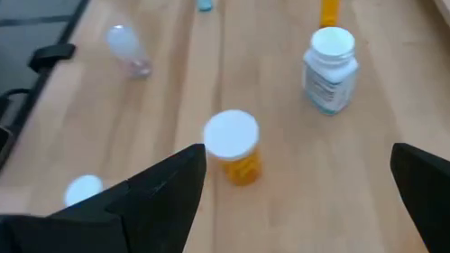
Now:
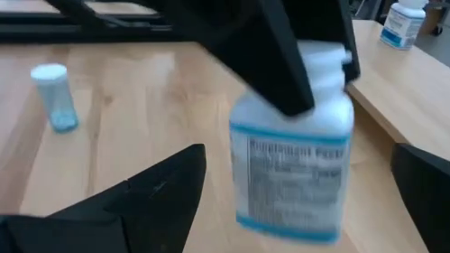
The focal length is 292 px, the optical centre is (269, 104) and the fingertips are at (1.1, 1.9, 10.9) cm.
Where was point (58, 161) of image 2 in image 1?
[203, 29]
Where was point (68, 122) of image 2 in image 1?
[207, 5]
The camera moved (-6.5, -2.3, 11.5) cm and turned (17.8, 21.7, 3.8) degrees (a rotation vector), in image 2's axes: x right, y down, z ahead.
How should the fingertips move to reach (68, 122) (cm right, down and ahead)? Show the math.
Same point in image 1: (207, 5)
Lens distortion: small, but the point shifts too little to triangulate reliably
Depth ≈ 28.0 cm
Right of the camera ≈ -19.5 cm
Down from the camera ≈ 1.7 cm
From the fingertips = (right, down, depth) - fingertips = (-19.5, 1.7, 28.0) - (1.1, 1.9, 10.9) = (-20.6, -0.2, 17.1) cm
Is that point where the fingertips would close? no
